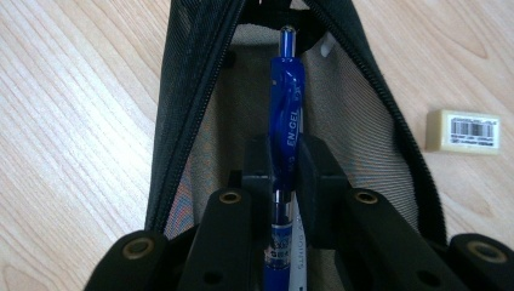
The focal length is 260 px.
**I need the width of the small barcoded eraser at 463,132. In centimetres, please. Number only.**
2.1

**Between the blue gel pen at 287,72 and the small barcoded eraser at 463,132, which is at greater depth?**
small barcoded eraser

